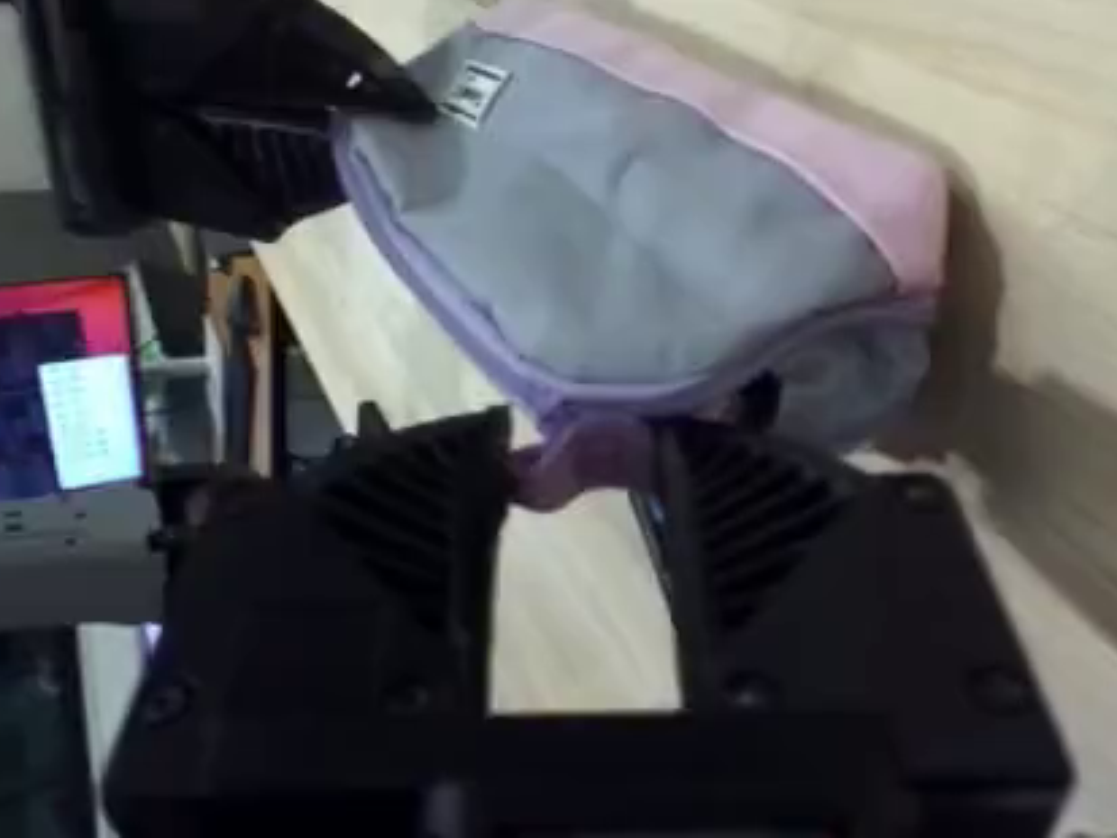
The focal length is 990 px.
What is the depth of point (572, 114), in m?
0.272
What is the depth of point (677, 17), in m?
0.309
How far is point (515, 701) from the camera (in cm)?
50.6
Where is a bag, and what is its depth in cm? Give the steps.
Location: (655, 233)
Endpoints: (465, 349), (845, 125)
Size in pixels = √((845 - 465)² + (349 - 125)²) = 441 px
Physical size ≈ 10.2 cm
Depth = focal length · physical size / size in pixels = 990 · 10.2 / 441 = 22.9 cm
